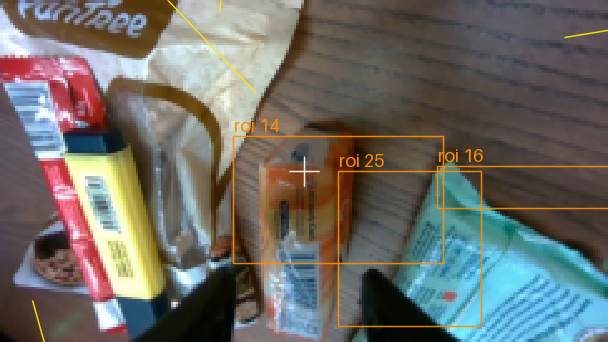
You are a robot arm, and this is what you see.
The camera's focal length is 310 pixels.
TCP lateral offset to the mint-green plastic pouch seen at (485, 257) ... right 6.7 cm
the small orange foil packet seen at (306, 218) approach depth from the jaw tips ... 1.4 cm
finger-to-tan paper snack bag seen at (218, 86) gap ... 8.3 cm
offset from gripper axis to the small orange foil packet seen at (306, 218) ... right 0.2 cm, then up 1.4 cm
